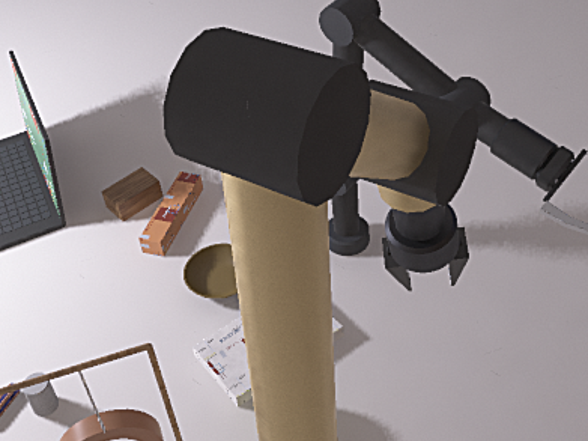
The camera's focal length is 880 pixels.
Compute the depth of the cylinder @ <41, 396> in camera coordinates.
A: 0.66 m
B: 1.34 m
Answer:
B
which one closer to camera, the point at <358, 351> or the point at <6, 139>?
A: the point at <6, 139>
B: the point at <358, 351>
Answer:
B
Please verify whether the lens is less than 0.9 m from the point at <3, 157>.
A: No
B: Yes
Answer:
A
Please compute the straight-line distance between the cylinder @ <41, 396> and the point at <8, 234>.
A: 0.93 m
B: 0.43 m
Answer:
B
